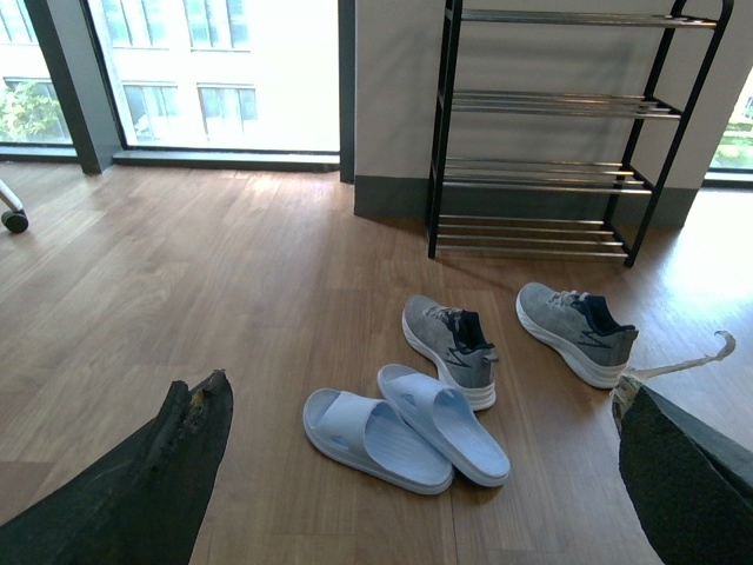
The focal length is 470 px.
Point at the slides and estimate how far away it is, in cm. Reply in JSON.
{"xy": [440, 420], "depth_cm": 66.8}
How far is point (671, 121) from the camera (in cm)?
115.9
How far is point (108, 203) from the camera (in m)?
1.406
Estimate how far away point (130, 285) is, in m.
1.035
